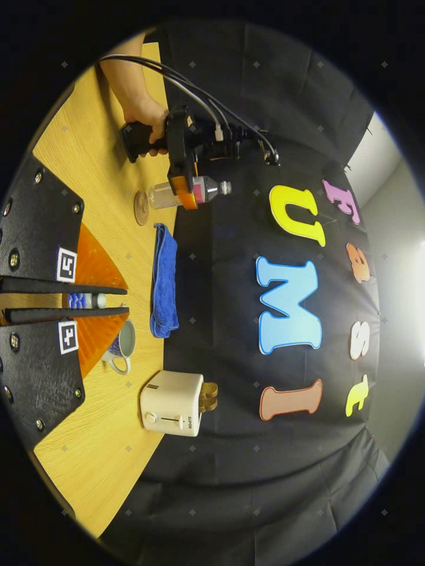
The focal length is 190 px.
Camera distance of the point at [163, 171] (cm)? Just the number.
56.9
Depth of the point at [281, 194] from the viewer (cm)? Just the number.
72.6
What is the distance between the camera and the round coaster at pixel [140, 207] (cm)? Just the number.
40.2
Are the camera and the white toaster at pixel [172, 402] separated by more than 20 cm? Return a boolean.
true
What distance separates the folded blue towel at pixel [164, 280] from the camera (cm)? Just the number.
56.7
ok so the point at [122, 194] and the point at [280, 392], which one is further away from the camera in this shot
point at [280, 392]
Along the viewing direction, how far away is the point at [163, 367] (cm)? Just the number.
60.4
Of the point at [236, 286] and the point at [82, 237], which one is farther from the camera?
point at [236, 286]
